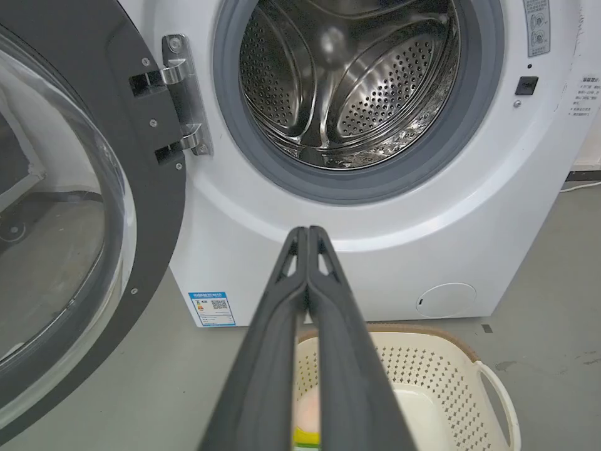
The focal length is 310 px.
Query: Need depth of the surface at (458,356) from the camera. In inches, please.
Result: 17.1 inches.
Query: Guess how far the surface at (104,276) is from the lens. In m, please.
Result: 0.313 meters.
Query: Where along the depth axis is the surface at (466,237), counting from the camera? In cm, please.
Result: 47.0 centimeters.
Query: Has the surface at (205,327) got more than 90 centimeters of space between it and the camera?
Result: Nope.
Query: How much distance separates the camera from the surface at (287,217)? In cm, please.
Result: 47.5 centimeters.
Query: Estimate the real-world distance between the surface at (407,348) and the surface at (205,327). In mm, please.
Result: 399 millimeters.
